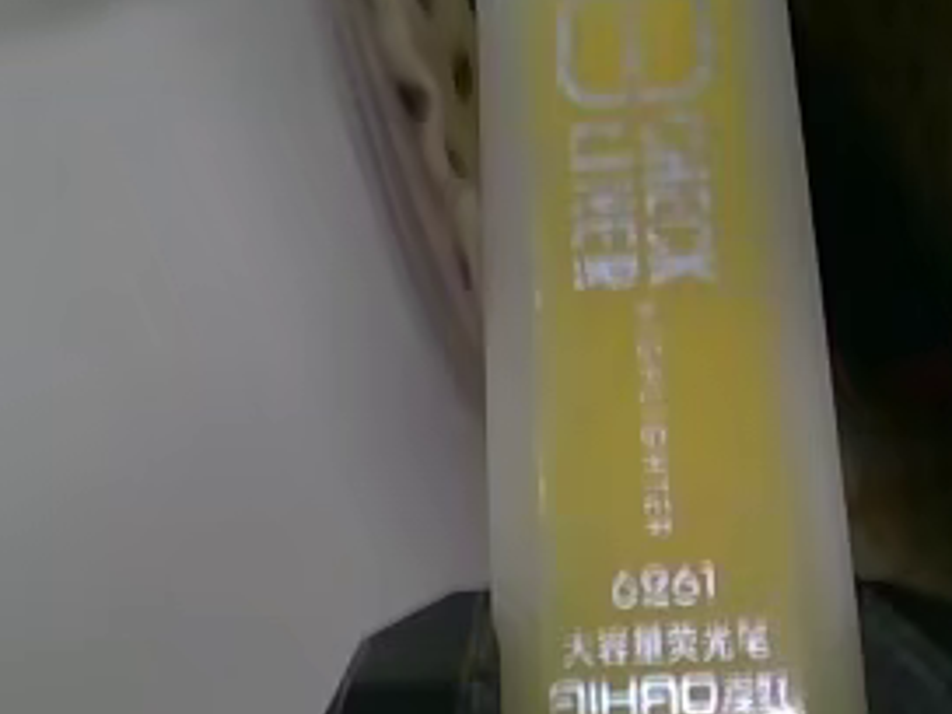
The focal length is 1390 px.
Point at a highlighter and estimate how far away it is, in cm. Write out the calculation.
Pixel: (645, 344)
Edge pixels: (486, 286), (814, 261)
Apparent size = sqrt((814 - 486)**2 + (286 - 261)**2) = 329 px
Physical size ~ 2.3 cm
Depth = focal length * physical size / apparent size = 1390 * 2.3 / 329 = 9.7 cm
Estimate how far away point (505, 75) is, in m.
0.104
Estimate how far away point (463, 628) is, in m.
0.087
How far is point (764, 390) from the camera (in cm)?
9.4
